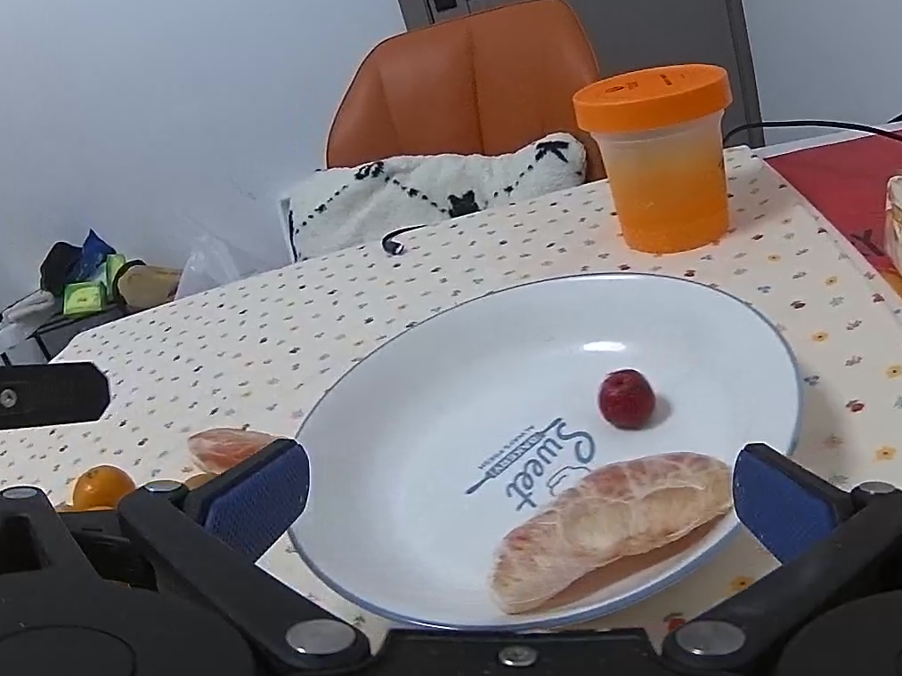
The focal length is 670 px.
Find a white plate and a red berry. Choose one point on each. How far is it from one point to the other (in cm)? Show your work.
White plate: pixel (421, 479), depth ≈ 28.2 cm
Red berry: pixel (624, 396), depth ≈ 26.9 cm
Gap across the image ≈ 9.5 cm
Depth gap = 28.2 - 26.9 = 1.3 cm
Distance = √(gap across the image² + depth gap²) = √(9.5² + 1.3²) = 9.6 cm
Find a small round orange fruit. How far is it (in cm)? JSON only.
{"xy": [100, 487], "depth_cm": 28.8}
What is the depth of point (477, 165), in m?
0.93
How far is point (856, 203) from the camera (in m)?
0.42
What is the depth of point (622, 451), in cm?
26.5
